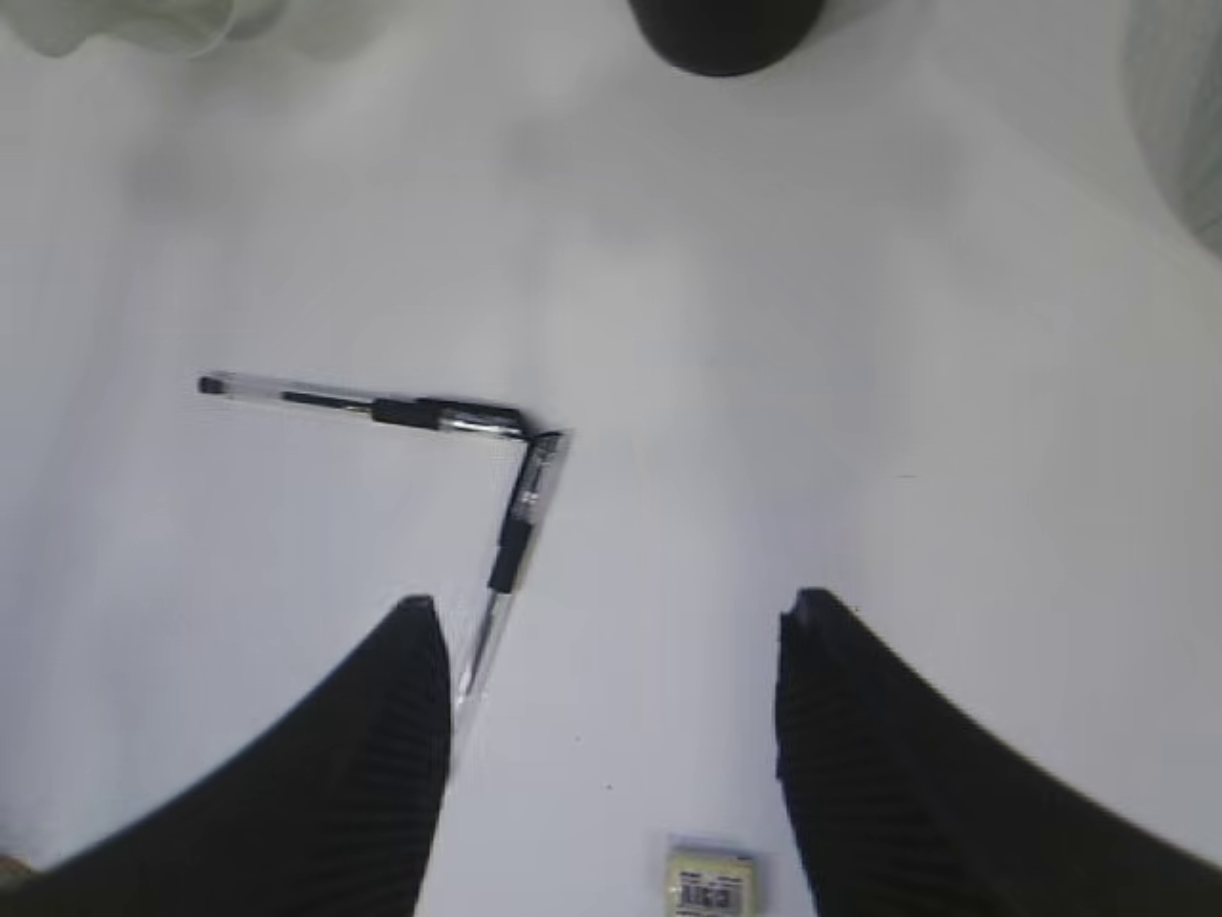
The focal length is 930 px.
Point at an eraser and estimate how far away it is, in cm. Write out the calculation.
Position in the image: (711, 885)
Opposite edges: (665, 878), (762, 878)
Size in the image = 762 - 665 = 97 px
Actual size ~ 3.6 cm
Distance = focal length * actual size / size in the image = 930 * 3.6 / 97 = 34.5 cm
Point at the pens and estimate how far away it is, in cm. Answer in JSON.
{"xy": [365, 405], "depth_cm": 40.0}
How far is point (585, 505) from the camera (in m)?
0.378
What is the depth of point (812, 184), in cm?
36.5
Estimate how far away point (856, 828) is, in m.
0.088
